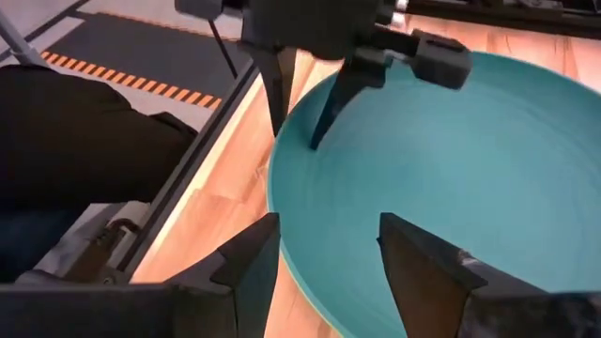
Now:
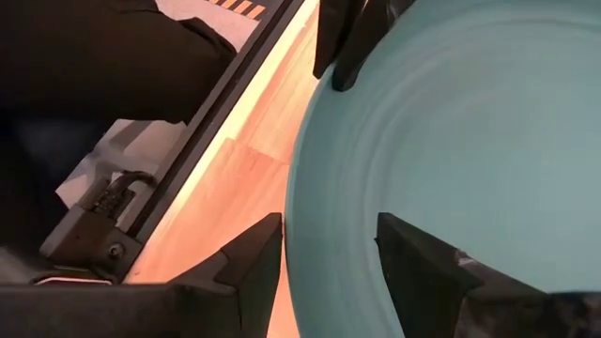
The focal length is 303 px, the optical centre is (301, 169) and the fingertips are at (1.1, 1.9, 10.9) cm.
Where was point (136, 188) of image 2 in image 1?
[125, 230]
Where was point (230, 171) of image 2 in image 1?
[198, 212]
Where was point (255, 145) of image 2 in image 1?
[217, 192]
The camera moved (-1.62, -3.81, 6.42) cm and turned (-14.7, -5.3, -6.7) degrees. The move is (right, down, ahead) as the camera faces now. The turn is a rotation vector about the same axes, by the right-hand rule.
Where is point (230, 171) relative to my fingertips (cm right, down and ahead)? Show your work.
In image 1: (198, 212)
Lens distortion: small
Without the rotation = (198, 212) rotated by (14.7, 5.3, 6.7) degrees = (229, 123)
Shift in y = 123 - 171 = -48 px
Pixels from centre = 123 - 169 = -46 px
Depth = (focal length × move down - pixels from centre × move ahead) / shift = (303 × (-3.81) - (-46) × 6.42) / (-48) = (-1154.43 - (-295.32)) / (-48) = -859.11 / (-48) = 17.9 cm
Right of the camera = (x - centre x) × depth / focal length = (230 - 301) × 17.9 / 303 = -4.2 cm
Down from the camera = (y - centre y) × depth / focal length = (171 - 169) × 17.9 / 303 = 0.1 cm
From the fingertips = (right, down, depth) - fingertips = (-4.2, 0.1, 17.9) - (1.1, 1.9, 10.9) = (-5.3, -1.8, 7.0) cm
Between the fingers? no
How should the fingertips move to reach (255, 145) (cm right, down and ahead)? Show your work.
In image 1: (217, 192)
Lens distortion: small
Without the rotation = (217, 192) rotated by (14.7, 5.3, 6.7) degrees = (248, 106)
Shift in y = 106 - 145 = -39 px
Pixels from centre = 106 - 169 = -63 px
Depth = (focal length × move down - pixels from centre × move ahead) / shift = (303 × (-3.81) - (-63) × 6.42) / (-39) = (-1154.43 - (-404.46)) / (-39) = -749.97 / (-39) = 19.2 cm
Right of the camera = (x - centre x) × depth / focal length = (255 - 301) × 19.2 / 303 = -2.9 cm
Down from the camera = (y - centre y) × depth / focal length = (145 - 169) × 19.2 / 303 = -1.5 cm
From the fingertips = (right, down, depth) - fingertips = (-2.9, -1.5, 19.2) - (1.1, 1.9, 10.9) = (-4.0, -3.4, 8.3) cm
Between the fingers? no
